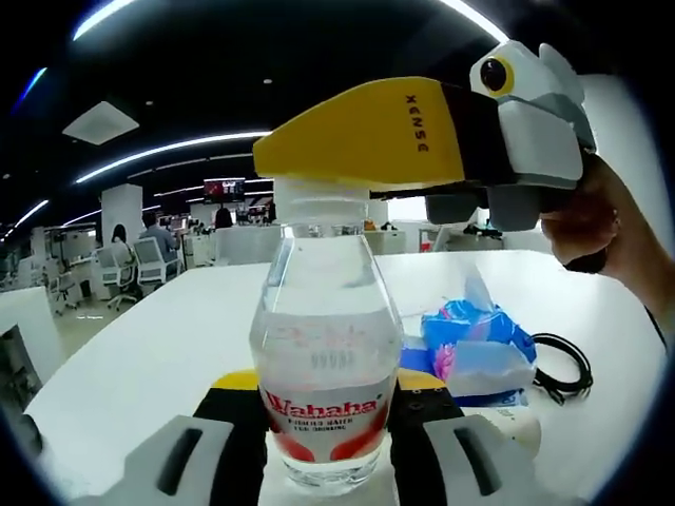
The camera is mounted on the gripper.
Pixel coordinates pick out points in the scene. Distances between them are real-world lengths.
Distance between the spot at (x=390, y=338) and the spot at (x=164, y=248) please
303.9 centimetres

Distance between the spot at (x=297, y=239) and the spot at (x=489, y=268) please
85.7 centimetres

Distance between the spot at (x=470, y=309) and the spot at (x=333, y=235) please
20.6 centimetres

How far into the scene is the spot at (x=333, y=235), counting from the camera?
6.7 centimetres

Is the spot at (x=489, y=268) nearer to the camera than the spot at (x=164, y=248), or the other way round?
the spot at (x=489, y=268)

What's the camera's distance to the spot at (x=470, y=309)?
20.3 centimetres

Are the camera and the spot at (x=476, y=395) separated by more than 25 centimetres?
no

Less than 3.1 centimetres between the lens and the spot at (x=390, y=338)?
no

